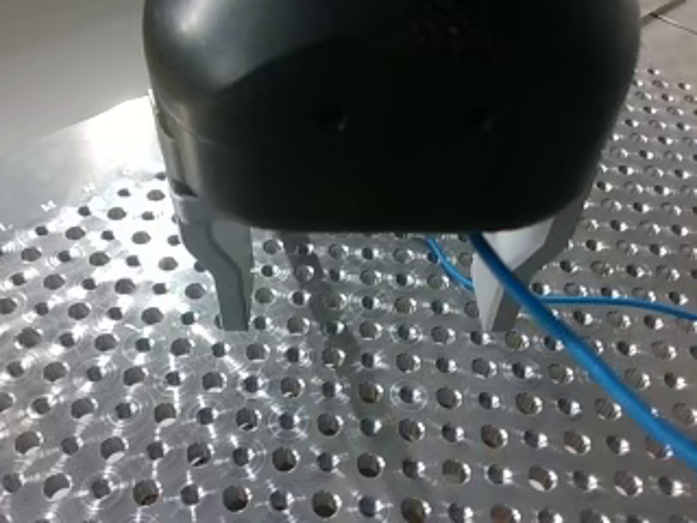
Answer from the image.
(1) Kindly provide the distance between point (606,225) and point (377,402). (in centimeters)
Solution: ~14.6 cm
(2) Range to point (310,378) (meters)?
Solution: ~0.241 m
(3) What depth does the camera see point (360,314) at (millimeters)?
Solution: ~264 mm
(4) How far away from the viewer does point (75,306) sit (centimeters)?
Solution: ~25.6 cm
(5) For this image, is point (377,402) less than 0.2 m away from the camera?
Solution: no
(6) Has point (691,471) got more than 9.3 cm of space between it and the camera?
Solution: yes
